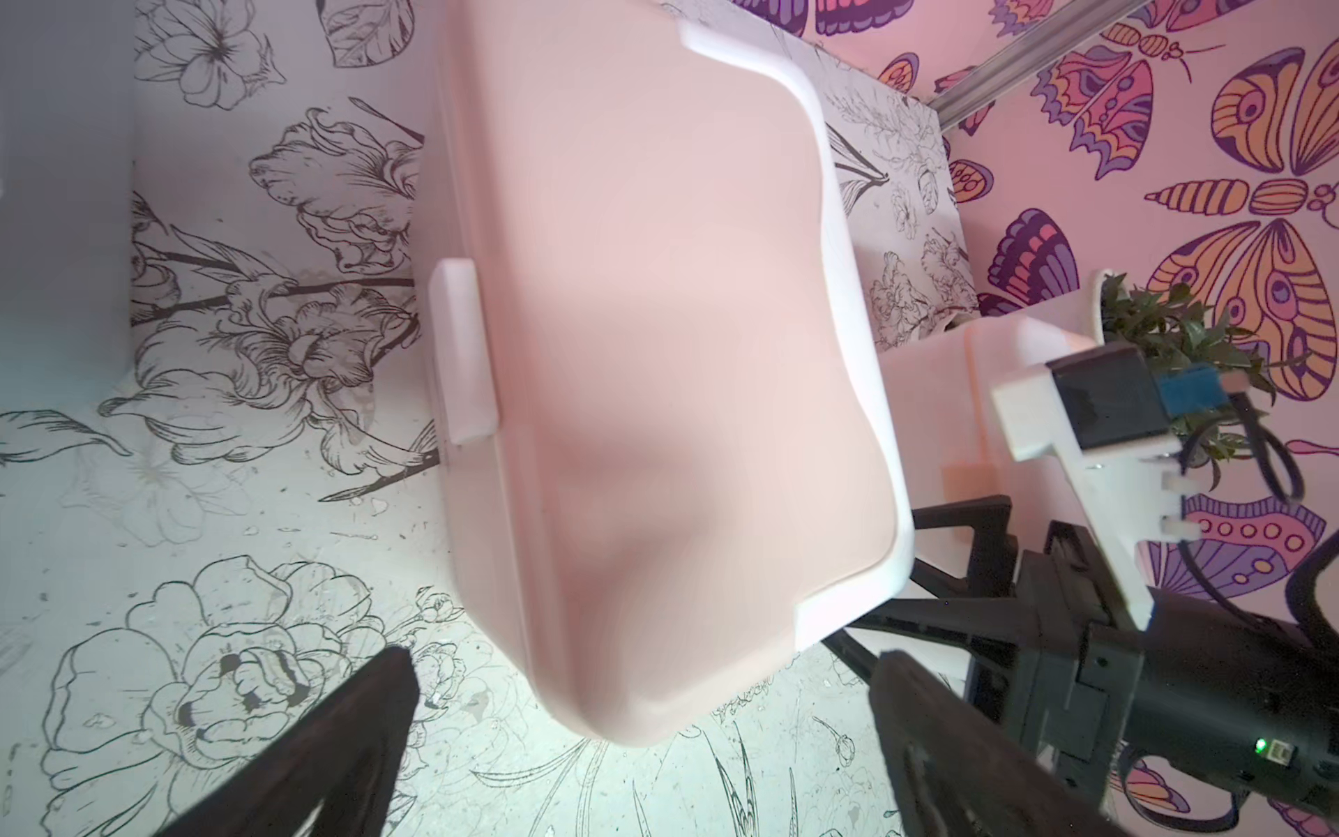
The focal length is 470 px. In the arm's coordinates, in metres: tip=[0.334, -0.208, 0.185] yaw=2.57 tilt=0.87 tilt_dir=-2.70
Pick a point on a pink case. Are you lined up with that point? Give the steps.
Pink case: pixel (694, 373)
Where the gripper would land if lowered vertically: (471, 594)
Offset right in the image ≈ 0.024 m
Offset up in the image ≈ 0.068 m
Image right, in the arm's axes = (cos(yaw), sin(yaw)) = (cos(2.57), sin(2.57)) = (-0.841, 0.541)
Image up, in the arm's axes = (-sin(yaw), cos(yaw)) = (-0.541, -0.841)
Move = offset right × image right + offset up × image up = 0.024 × (-0.841, 0.541) + 0.068 × (-0.541, -0.841) = (-0.057, -0.044) m
Goal = tip + move = (0.334, -0.208) + (-0.057, -0.044) = (0.277, -0.252) m
Distance to move = √((-0.057)² + (-0.044)²) = 0.072 m
Lined up (within 0.02 m)? 0.072 ≥ 0.02, so no
